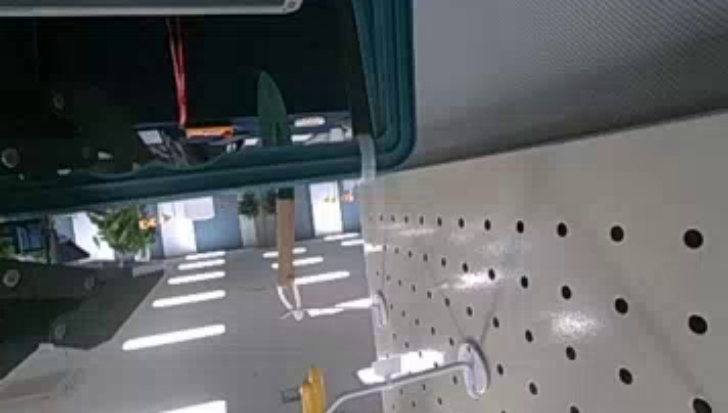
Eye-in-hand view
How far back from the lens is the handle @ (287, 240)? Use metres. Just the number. 0.45
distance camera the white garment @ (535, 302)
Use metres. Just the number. No white garment in this image
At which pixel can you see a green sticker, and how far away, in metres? No green sticker visible
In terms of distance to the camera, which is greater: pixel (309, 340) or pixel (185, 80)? pixel (309, 340)
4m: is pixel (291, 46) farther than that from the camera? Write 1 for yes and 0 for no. 0
